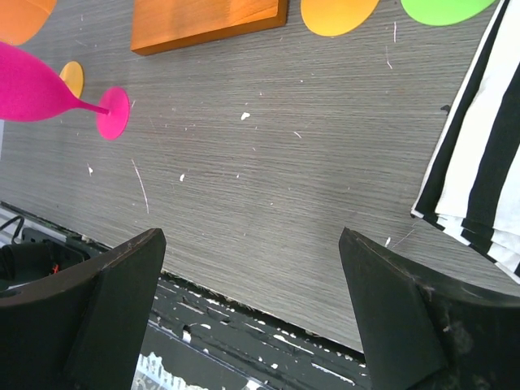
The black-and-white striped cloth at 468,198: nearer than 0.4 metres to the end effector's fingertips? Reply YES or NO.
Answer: YES
